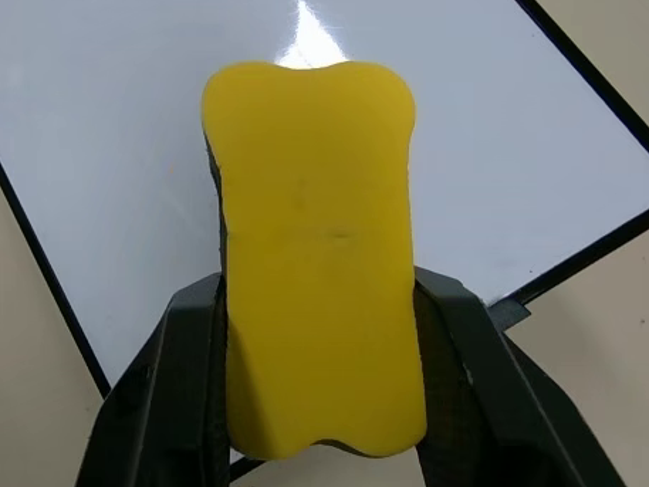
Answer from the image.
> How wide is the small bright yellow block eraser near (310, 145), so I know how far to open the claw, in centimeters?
3.0 cm
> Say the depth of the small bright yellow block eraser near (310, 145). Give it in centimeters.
9.3 cm
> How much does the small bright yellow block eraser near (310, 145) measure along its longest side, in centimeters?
6.1 cm
